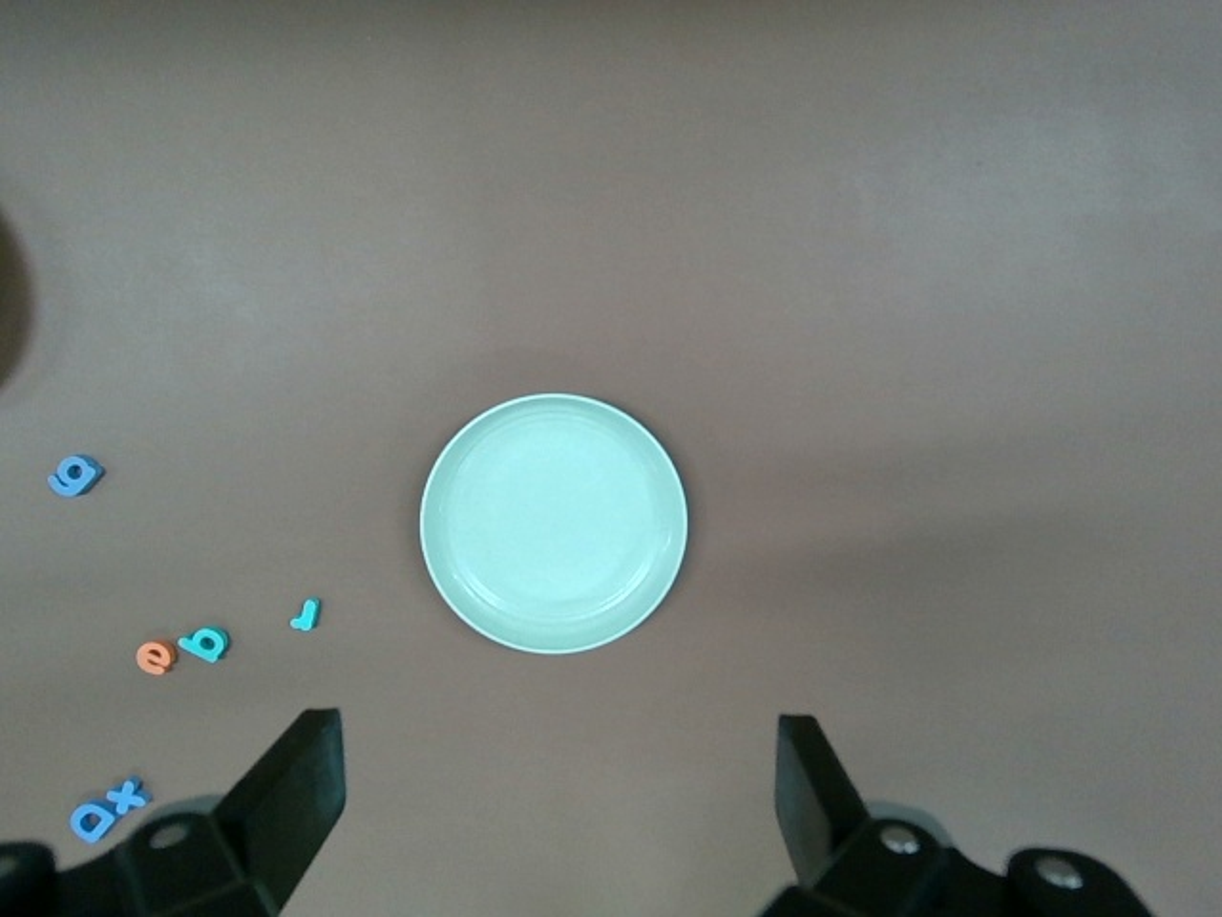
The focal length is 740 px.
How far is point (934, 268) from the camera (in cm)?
55.7
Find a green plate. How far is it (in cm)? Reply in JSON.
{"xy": [554, 524], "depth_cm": 57.1}
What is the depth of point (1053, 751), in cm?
62.4
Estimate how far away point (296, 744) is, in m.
0.13
